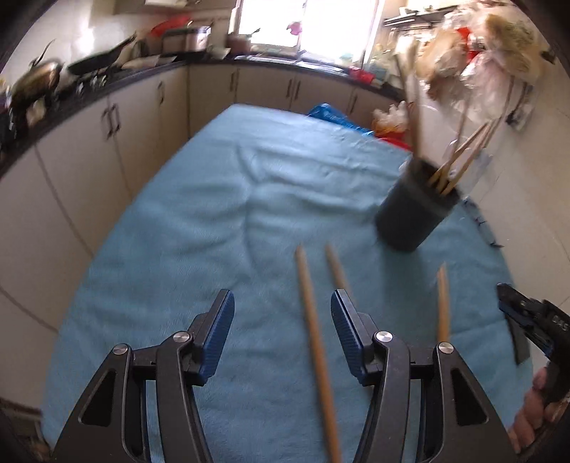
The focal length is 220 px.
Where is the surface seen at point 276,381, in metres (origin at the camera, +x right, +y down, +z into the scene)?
(-0.005, 0.105, 0.134)

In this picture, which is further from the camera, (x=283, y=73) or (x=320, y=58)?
(x=320, y=58)

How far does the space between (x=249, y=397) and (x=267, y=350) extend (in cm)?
4.0

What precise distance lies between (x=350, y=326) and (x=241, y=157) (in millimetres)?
292

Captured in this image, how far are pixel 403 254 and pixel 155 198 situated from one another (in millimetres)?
309

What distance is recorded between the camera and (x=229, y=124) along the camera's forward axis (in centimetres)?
39.1

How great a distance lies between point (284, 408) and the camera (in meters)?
0.121

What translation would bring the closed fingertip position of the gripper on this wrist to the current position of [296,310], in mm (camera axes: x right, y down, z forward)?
(11, 26, 46)

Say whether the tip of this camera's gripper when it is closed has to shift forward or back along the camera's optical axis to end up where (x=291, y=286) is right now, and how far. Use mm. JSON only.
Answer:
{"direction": "forward", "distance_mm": 60}

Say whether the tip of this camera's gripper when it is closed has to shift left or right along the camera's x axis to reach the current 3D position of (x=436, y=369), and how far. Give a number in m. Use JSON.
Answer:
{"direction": "right", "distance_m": 0.055}

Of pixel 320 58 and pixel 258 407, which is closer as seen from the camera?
pixel 258 407

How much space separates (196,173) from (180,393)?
27.0 cm

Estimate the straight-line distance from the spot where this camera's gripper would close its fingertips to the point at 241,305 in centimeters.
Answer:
5.6

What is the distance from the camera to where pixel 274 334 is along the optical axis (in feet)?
0.523

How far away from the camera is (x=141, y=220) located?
200mm

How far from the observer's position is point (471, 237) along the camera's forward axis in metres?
0.317

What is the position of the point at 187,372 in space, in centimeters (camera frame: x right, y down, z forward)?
(-3.4, 4.8, 6.1)

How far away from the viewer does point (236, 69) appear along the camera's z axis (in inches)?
41.58

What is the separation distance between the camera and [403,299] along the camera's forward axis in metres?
0.202

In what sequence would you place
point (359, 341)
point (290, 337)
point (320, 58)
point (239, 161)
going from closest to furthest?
point (359, 341), point (290, 337), point (239, 161), point (320, 58)

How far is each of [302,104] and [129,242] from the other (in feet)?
4.495

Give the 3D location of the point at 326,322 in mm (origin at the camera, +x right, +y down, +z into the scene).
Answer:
(36, 72, 174)

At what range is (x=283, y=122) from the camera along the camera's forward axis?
1.442 ft

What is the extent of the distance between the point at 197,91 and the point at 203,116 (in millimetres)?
201

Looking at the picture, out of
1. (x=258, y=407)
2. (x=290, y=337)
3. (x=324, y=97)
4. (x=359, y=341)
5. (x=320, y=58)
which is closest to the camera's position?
(x=359, y=341)

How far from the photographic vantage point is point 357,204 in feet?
0.949

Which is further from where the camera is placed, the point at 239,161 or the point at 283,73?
the point at 283,73
